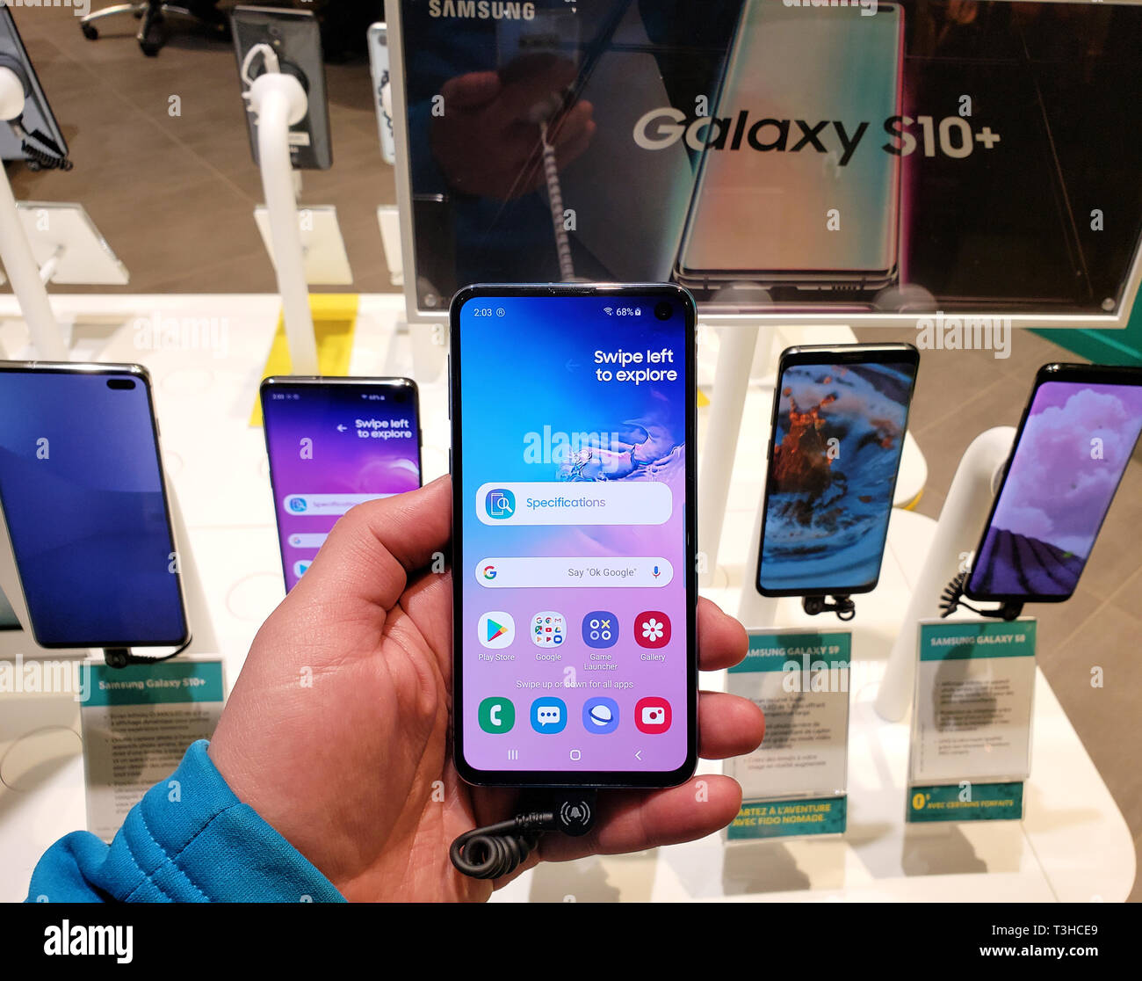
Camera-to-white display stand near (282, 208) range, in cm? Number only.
70.4
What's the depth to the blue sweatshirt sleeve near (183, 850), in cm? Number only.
45.8
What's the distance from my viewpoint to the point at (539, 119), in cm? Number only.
53.2
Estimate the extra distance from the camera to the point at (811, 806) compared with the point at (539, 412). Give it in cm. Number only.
8.8
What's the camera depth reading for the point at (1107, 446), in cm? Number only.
55.5
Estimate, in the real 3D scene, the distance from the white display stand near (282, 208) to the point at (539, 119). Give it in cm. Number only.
22.0
